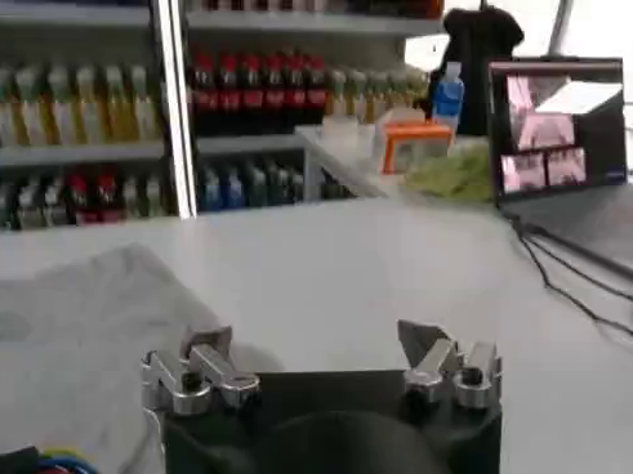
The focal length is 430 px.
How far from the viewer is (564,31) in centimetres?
234.0

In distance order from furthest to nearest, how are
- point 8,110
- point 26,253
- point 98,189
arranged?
1. point 98,189
2. point 8,110
3. point 26,253

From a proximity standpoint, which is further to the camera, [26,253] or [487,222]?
[487,222]

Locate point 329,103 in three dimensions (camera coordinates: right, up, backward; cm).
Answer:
(4.3, 44.5, -143.6)

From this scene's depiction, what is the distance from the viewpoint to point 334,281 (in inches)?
19.46

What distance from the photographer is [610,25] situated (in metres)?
2.436

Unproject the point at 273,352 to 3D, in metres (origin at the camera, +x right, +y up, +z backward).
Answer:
(-0.038, -0.104, -0.381)

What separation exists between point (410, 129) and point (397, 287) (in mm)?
474

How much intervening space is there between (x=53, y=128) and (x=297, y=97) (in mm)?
723

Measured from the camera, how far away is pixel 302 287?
48.0 centimetres

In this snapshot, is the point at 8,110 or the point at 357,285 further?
the point at 8,110

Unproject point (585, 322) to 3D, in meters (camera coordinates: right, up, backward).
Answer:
(0.278, -0.089, -0.441)

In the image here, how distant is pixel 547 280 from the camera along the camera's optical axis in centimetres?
51.1

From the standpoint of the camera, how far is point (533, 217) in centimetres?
66.8

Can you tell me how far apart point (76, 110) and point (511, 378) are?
127.6 centimetres

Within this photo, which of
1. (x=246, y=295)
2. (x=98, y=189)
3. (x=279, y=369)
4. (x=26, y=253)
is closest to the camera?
(x=279, y=369)

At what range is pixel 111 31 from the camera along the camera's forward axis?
56.70 inches

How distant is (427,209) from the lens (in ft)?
2.335

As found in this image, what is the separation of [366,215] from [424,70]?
1150 millimetres

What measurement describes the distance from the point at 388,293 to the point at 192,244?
26.3 cm

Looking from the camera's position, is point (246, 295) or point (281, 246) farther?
point (281, 246)

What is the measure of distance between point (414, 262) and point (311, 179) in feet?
2.591

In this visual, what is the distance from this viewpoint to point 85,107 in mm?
1190
